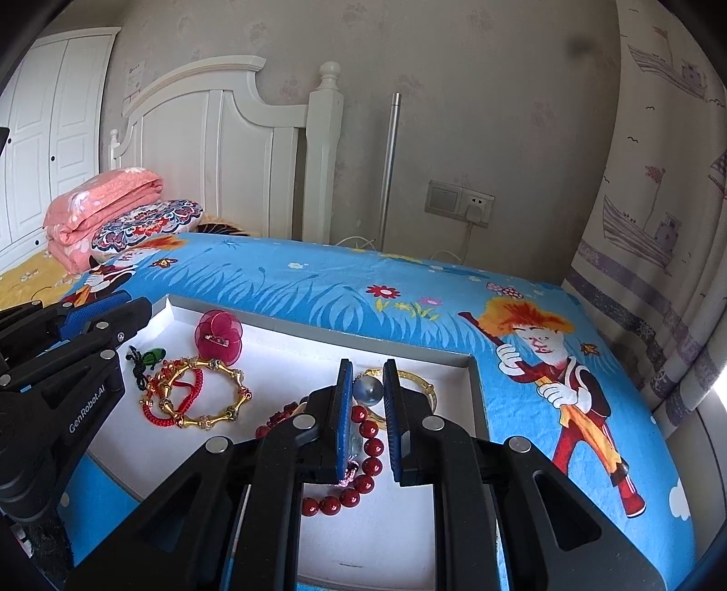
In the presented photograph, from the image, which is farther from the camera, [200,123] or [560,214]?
[200,123]

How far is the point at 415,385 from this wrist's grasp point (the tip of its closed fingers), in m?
0.094

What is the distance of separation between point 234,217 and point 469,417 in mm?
954

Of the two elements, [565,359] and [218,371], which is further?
[565,359]

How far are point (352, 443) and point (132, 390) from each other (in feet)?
0.601

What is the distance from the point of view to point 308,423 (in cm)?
7.3

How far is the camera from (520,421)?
0.625 ft

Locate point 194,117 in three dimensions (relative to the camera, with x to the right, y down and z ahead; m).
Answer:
(-0.640, -0.688, 0.735)

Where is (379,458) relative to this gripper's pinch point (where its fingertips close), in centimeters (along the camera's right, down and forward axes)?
(0.7, 6.3, 2.9)

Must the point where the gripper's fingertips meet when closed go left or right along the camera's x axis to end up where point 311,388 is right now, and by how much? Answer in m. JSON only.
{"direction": "left", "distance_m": 0.042}

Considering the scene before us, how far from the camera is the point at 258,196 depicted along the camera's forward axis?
80.6 centimetres

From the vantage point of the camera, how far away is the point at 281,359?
0.720ft

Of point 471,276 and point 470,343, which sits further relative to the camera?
point 471,276

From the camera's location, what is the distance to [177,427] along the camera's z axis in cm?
14.9

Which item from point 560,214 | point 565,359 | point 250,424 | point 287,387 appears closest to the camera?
point 250,424

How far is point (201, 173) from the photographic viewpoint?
838mm

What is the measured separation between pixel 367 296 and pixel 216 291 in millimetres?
185

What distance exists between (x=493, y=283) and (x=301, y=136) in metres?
0.652

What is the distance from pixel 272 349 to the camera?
0.226m

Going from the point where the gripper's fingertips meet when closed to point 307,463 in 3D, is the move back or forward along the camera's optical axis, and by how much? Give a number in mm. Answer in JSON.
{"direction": "back", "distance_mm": 66}

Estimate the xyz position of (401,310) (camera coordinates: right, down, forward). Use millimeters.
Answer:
(41, 11, 318)

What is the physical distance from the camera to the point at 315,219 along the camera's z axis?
0.765 metres

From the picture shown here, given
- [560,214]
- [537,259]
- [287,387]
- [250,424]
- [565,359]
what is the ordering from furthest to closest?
1. [537,259]
2. [560,214]
3. [565,359]
4. [287,387]
5. [250,424]

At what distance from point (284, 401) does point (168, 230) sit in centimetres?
64.0

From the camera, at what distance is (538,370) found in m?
0.244

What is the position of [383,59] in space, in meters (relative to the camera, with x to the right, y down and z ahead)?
(0.049, -0.652, 0.548)

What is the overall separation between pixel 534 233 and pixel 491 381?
59.0 cm
